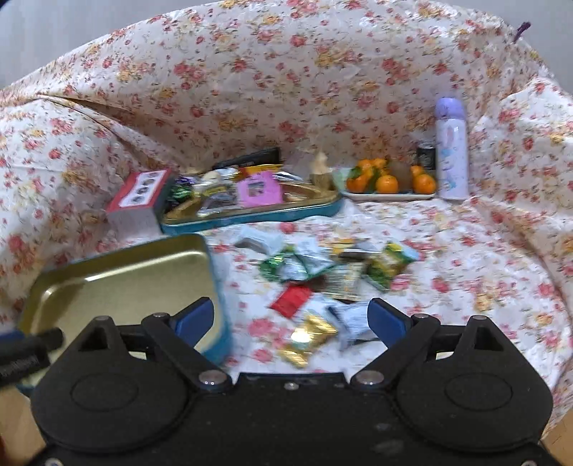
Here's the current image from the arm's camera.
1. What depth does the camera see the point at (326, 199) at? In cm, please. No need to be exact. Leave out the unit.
41
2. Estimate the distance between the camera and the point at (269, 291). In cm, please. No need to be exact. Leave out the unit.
30
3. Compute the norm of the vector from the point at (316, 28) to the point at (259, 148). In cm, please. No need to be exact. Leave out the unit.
28
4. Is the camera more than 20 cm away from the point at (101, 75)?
yep
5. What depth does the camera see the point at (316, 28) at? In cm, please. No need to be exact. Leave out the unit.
36
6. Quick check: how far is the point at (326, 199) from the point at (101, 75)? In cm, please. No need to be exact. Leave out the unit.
51
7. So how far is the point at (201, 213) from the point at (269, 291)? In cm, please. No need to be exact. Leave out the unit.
17
